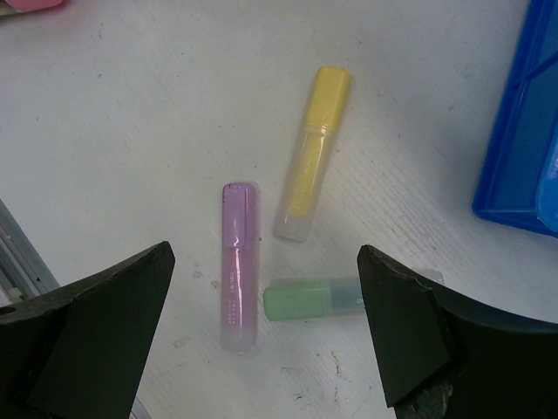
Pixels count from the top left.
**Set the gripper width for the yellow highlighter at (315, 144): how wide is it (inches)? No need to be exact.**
1 inch

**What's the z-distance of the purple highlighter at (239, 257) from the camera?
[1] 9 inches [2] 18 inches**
1

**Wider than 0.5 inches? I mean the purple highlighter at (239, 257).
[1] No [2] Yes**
2

